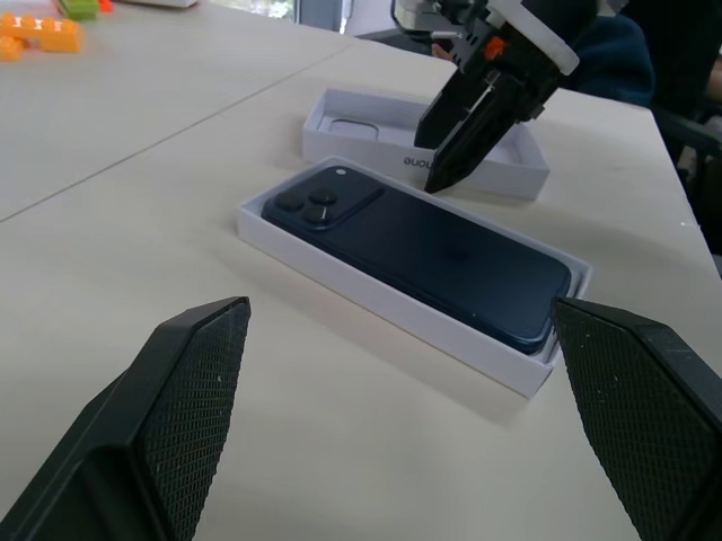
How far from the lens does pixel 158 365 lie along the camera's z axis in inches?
2.62

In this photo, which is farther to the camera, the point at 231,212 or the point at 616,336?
the point at 231,212

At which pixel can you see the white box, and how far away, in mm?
[372, 295], 200 mm

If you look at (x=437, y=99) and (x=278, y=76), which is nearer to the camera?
(x=437, y=99)

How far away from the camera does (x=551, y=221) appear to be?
11.66 inches

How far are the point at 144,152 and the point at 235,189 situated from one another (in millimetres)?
73

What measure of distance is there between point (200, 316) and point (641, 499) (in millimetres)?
80

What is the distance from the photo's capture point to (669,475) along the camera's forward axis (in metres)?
0.064

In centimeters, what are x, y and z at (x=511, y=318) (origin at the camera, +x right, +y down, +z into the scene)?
(6.3, 1.8, 18.7)

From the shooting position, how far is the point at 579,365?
0.089m

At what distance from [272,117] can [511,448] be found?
0.982ft

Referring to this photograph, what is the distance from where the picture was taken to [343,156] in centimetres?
30.6

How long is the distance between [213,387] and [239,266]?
0.469 ft

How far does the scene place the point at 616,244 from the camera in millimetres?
288

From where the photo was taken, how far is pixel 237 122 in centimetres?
34.1

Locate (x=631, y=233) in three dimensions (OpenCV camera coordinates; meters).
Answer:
(0.184, -0.029, 0.301)

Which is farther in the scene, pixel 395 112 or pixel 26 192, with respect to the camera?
pixel 395 112

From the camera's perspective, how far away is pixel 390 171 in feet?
1.004
